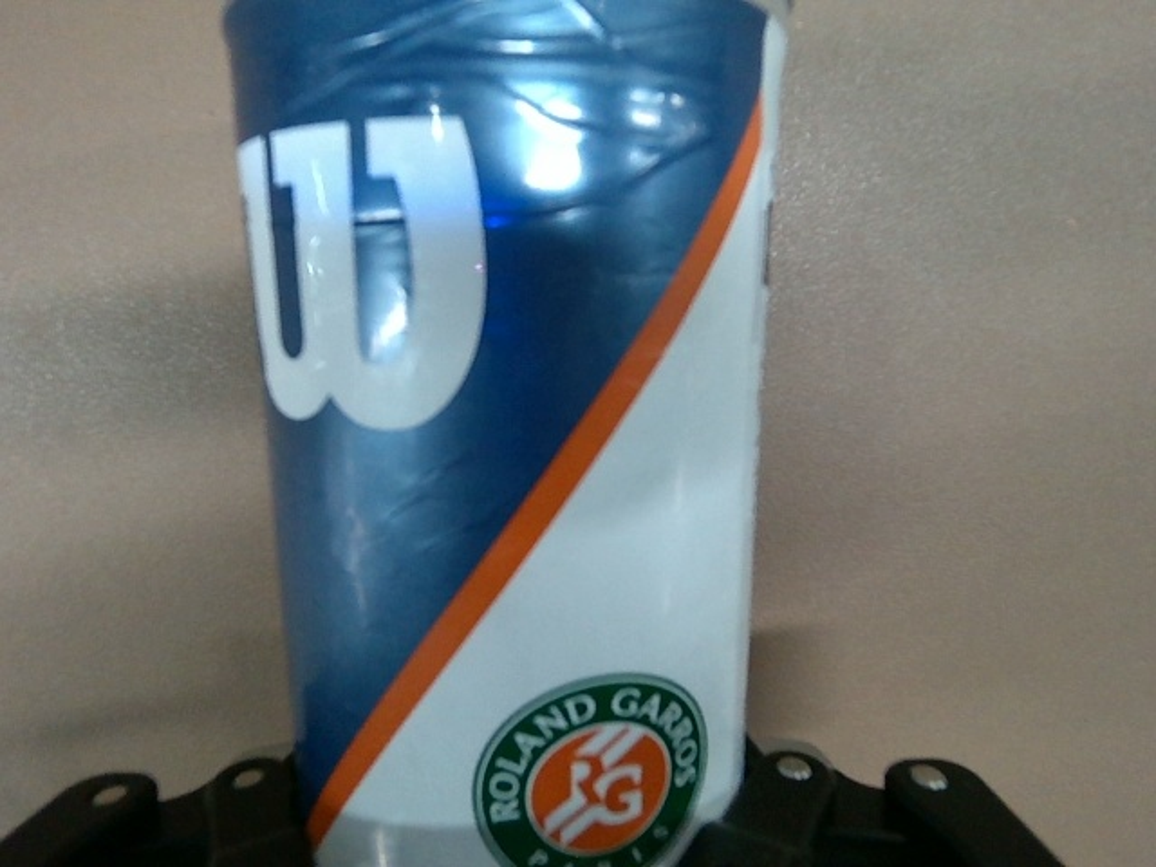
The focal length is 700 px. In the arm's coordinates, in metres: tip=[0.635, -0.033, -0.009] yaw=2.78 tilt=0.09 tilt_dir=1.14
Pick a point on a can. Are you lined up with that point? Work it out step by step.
Can: at (515, 414)
Going straight down, the gripper lands at: (536, 690)
Gap right in the image ≈ 0.004 m
Gap up in the image ≈ 0.079 m
Image right, in the arm's axes = (cos(yaw), sin(yaw)) = (cos(2.78), sin(2.78)) = (-0.935, 0.354)
Image up, in the arm's axes = (-sin(yaw), cos(yaw)) = (-0.354, -0.935)
Move = gap right × image right + gap up × image up = 0.004 × (-0.935, 0.354) + 0.079 × (-0.354, -0.935) = (-0.032, -0.072) m
Goal = tip + move = (0.635, -0.033) + (-0.032, -0.072) = (0.603, -0.105) m
Distance to move = √((-0.032)² + (-0.072)²) = 0.079 m
Lined up (within 0.02 m)? 0.079 ≥ 0.02, so no
